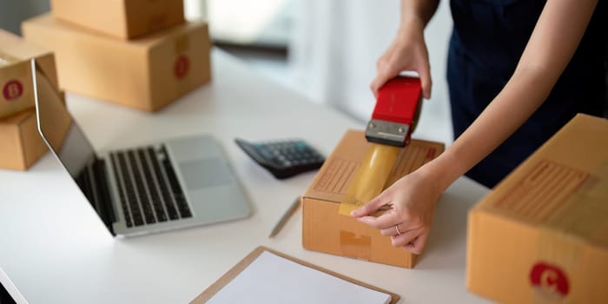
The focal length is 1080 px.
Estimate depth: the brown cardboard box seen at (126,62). 202 cm
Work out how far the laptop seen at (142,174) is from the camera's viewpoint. 182 cm
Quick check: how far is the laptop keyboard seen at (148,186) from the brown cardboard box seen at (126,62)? 34 cm
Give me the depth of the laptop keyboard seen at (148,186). 178 cm
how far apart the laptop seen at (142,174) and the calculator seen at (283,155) 24 cm
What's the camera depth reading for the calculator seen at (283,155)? 185 cm
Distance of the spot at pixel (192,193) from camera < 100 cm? No
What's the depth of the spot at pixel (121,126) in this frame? 200 cm
